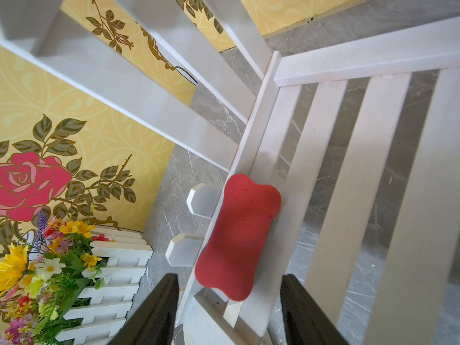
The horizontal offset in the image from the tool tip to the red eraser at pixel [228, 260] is 0.1 centimeters to the right.
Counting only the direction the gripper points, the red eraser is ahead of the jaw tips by 2.5 centimeters.
